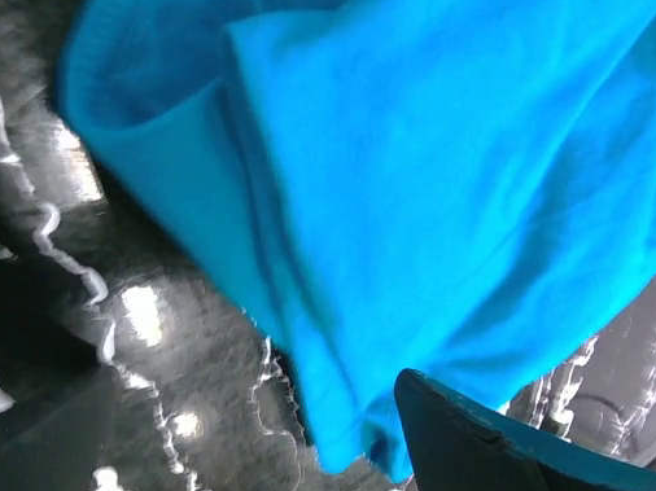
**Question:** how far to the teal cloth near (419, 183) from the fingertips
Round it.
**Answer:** Straight-line range from the fingertips to the teal cloth: 8 centimetres.

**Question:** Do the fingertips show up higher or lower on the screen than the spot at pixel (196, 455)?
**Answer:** In the picture, the fingertips appear higher than the spot at pixel (196, 455).

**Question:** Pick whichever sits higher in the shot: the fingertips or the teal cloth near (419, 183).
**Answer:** The teal cloth near (419, 183) is higher in the shot.

